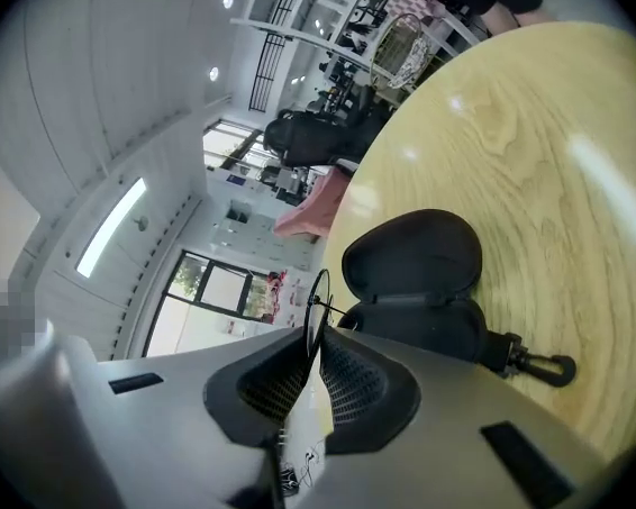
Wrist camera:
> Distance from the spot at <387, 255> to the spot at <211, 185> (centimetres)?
About 441.8 centimetres, straight-line.
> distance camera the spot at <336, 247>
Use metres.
About 0.368 metres from the camera.
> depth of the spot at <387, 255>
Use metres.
That's 0.165 metres.
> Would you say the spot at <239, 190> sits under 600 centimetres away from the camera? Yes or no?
yes
